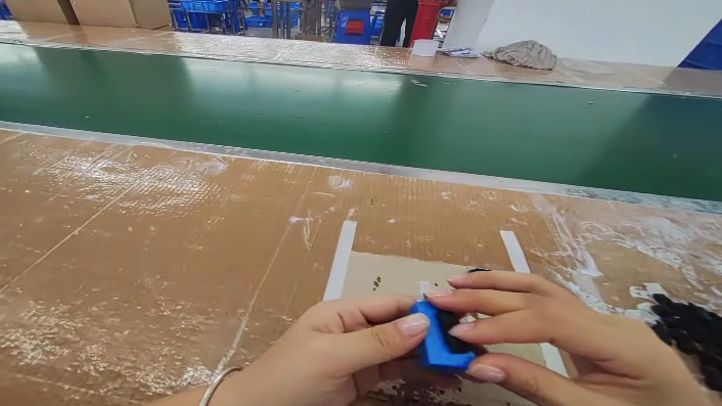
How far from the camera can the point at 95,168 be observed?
1.360 feet

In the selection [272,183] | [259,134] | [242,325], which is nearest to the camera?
[242,325]

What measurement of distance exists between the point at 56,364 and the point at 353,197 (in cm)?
33.0

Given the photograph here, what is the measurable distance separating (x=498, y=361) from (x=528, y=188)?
0.384 meters

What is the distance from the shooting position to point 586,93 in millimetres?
1202

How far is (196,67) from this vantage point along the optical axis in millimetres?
1955

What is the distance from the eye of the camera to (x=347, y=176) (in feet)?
1.493

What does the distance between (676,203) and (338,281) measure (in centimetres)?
49.5

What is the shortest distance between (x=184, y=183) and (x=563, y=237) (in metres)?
0.468

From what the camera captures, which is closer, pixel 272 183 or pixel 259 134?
pixel 272 183

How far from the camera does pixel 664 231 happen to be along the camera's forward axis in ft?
1.471

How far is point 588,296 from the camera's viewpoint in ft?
1.156

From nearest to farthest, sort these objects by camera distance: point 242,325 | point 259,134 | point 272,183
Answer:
point 242,325, point 272,183, point 259,134

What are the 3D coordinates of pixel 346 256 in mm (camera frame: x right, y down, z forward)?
(-17, 70, 346)

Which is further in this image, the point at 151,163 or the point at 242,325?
the point at 151,163

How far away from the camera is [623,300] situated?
13.97 inches

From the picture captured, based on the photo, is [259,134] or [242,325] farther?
[259,134]

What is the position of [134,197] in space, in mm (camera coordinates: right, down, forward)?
(-285, -9, 378)

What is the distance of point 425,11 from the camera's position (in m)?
1.689

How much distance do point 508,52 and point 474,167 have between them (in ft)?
2.018

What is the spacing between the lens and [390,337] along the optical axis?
17.5cm

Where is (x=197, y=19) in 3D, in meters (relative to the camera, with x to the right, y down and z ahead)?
(-1.967, -2.939, 3.413)

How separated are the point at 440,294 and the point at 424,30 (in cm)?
211.5
